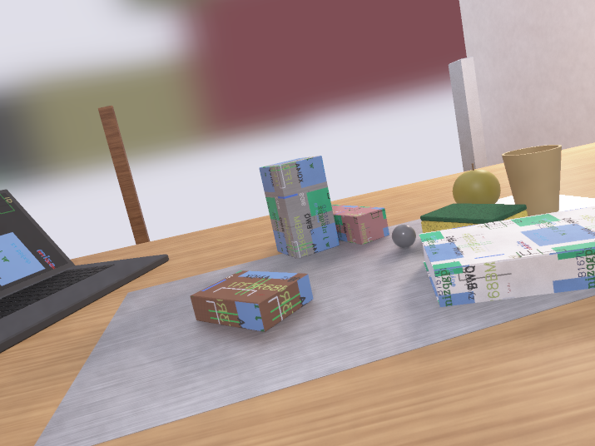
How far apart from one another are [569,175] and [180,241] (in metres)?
0.74

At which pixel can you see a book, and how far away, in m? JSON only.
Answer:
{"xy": [527, 255], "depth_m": 0.347}

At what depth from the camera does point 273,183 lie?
605 millimetres

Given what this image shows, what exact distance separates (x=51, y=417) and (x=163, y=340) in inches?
4.47

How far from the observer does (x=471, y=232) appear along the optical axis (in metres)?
0.44

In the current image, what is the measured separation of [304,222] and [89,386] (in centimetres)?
32.8

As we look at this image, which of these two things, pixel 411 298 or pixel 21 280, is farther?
pixel 21 280

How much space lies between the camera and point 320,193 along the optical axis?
0.60m

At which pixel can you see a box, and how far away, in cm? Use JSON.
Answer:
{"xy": [252, 299], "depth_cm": 39.5}

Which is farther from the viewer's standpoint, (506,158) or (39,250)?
(39,250)

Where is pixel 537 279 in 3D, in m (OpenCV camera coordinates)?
(0.186, 0.044, 0.347)

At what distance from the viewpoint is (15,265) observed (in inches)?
29.85

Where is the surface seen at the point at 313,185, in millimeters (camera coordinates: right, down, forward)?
(21, -51, 599)

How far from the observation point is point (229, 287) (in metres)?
0.44

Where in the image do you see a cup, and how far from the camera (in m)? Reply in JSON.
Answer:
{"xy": [535, 177], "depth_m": 0.544}

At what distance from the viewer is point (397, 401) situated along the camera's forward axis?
0.842ft

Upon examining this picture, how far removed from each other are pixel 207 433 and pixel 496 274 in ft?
0.80

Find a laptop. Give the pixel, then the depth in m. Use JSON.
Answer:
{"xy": [22, 276], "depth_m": 0.753}

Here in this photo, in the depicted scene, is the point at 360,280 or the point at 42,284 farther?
the point at 42,284

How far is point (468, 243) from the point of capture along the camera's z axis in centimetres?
40.7

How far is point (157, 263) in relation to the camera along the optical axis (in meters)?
0.73
